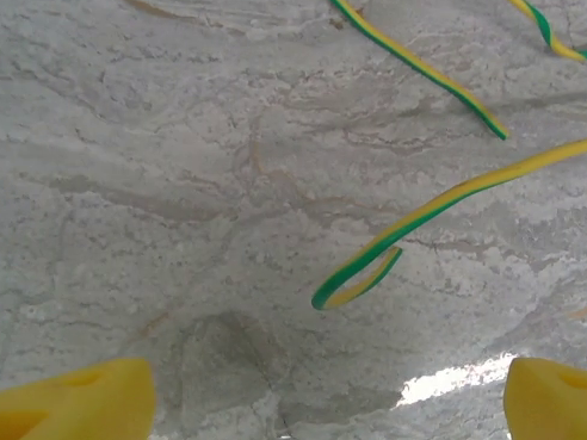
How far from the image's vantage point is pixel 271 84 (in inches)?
5.57

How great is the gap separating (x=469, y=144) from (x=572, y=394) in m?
0.091

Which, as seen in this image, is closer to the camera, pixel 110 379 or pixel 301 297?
pixel 110 379

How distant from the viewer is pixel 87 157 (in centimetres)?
13.7

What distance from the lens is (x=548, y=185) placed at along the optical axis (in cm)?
14.7

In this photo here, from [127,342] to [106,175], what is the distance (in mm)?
48

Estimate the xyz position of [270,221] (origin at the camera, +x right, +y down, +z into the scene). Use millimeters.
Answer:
(-7, 0, 140)

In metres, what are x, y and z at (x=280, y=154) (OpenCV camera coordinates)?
(-0.004, -0.020, 0.141)

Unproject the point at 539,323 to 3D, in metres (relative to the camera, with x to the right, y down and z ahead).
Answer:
(0.079, 0.033, 0.145)

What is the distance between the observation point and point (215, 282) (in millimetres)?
138

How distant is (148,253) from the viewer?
13.7 centimetres

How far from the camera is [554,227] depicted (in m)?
0.147

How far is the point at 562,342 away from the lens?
0.478 feet

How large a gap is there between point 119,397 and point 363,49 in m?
0.116

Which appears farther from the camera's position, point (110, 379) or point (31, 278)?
point (31, 278)

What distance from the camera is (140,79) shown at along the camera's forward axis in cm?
13.9

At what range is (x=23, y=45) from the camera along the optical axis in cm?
13.6

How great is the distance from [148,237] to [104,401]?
0.210 feet

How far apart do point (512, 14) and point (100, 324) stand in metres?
0.160

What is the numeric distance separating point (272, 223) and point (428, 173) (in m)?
0.051

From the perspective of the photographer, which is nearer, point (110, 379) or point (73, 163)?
point (110, 379)
